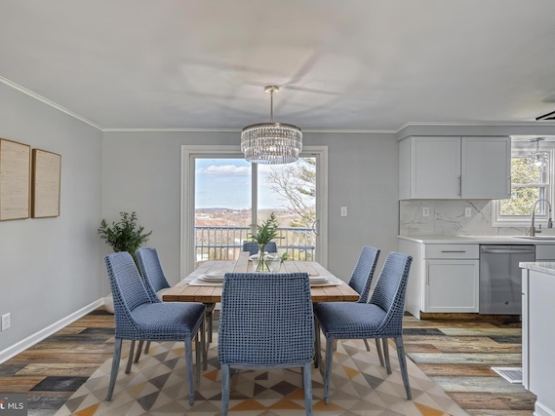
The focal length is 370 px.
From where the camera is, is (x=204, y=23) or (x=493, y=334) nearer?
(x=204, y=23)

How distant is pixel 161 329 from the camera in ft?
7.60

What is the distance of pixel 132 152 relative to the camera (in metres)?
4.62

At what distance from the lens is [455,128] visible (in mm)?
4383

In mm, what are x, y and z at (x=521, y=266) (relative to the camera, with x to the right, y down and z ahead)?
(1542, 370, 2357)

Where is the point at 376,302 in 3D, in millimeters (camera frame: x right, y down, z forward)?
(757, 721, 2822)

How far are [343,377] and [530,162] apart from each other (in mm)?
3861

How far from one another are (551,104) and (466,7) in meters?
2.42

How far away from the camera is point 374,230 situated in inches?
185

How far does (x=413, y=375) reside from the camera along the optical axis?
2.77 m

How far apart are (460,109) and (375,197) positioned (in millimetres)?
1430

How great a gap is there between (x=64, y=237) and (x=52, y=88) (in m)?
1.54

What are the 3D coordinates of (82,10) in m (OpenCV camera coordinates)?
(-0.98, -1.00, 1.85)

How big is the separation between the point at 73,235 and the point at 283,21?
10.8 ft

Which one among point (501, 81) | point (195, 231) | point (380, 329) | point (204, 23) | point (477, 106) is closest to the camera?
point (204, 23)

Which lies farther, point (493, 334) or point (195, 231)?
point (195, 231)

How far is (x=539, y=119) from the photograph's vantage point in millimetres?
3956

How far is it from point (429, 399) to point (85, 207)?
3.90 metres

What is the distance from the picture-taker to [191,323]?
2398 millimetres

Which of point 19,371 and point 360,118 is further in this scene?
point 360,118

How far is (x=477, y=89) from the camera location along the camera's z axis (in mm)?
3103

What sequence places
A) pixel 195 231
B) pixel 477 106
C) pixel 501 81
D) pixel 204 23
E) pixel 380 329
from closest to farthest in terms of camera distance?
pixel 204 23 → pixel 380 329 → pixel 501 81 → pixel 477 106 → pixel 195 231

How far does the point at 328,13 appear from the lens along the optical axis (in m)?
1.87
